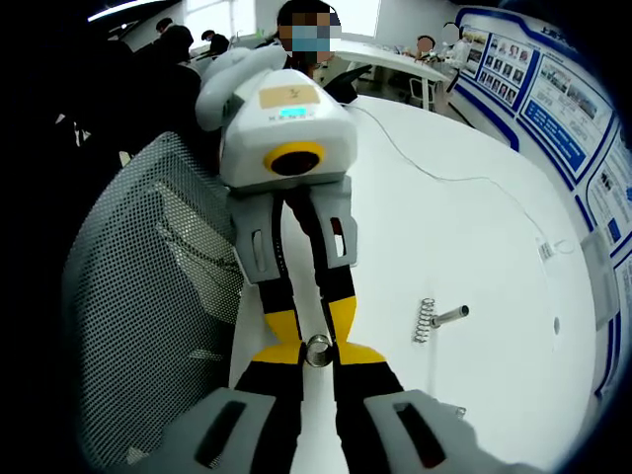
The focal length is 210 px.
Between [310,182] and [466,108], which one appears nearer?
[310,182]

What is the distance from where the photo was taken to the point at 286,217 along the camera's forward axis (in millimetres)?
271

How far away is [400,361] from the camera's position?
186 mm

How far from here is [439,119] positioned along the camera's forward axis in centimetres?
50.2

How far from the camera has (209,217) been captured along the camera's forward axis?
20.4 centimetres

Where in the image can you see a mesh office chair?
[147, 267]

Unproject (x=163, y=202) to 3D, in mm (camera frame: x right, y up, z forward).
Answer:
(-145, 37, 150)

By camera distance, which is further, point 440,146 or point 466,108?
point 466,108

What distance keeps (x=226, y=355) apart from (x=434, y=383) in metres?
0.246

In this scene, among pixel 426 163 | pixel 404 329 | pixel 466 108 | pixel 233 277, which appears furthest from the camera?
pixel 466 108

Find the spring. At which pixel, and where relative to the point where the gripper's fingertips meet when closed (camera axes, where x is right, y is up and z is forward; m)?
[317, 350], offset (-0.006, -0.002, -0.013)

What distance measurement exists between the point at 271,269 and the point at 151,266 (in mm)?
117

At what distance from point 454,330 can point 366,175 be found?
0.871 feet

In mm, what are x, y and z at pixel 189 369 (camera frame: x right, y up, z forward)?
(-135, -130, 153)

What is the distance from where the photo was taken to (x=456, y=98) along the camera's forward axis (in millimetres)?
2459

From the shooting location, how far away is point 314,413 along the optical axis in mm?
156

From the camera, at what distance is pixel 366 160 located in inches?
13.48

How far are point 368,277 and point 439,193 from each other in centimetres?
21.7

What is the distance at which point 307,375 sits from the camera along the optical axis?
0.581 feet
